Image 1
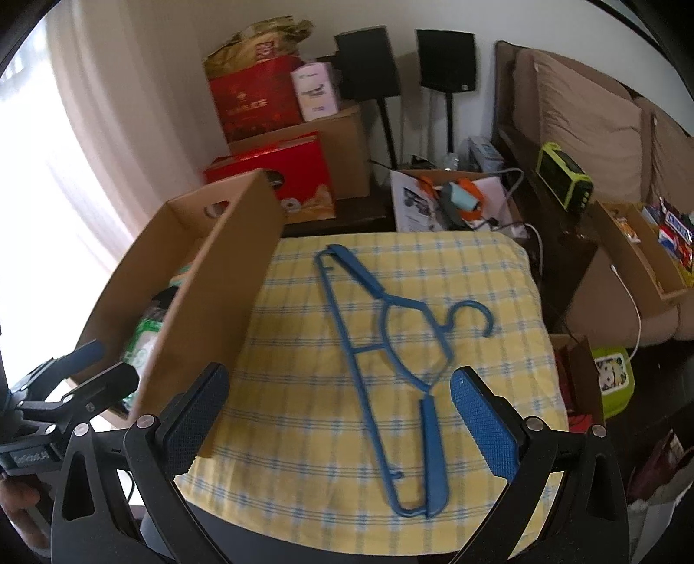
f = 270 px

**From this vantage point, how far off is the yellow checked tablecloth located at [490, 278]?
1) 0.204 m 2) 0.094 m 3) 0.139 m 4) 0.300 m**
4

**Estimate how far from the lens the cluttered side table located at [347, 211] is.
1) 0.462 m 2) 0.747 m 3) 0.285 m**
2

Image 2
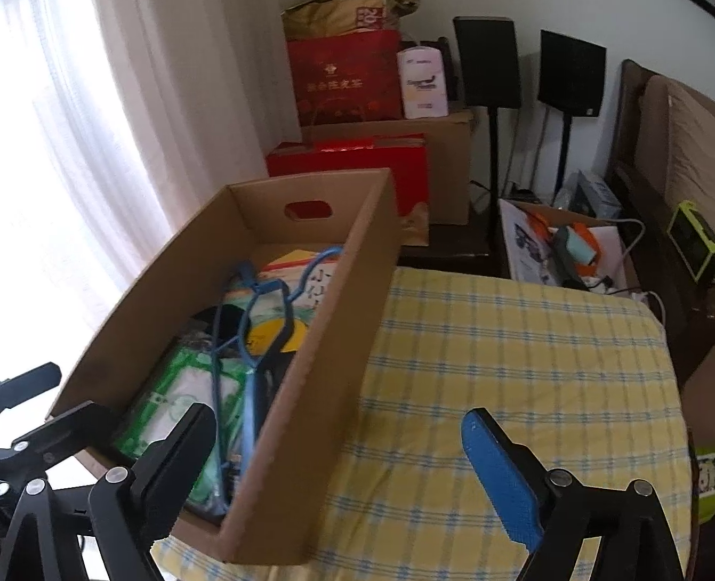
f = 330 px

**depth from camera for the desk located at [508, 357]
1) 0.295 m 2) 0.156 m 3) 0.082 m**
1

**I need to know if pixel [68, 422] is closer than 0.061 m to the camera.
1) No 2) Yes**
1

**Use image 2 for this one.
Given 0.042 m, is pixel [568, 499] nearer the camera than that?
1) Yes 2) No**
2

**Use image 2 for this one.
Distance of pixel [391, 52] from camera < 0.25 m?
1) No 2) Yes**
1

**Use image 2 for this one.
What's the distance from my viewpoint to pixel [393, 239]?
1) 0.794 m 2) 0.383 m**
2

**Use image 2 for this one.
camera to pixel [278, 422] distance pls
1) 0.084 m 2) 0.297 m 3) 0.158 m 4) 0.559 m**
3

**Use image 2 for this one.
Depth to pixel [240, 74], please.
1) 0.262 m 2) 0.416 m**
2

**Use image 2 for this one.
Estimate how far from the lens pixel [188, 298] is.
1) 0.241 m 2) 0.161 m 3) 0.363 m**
3

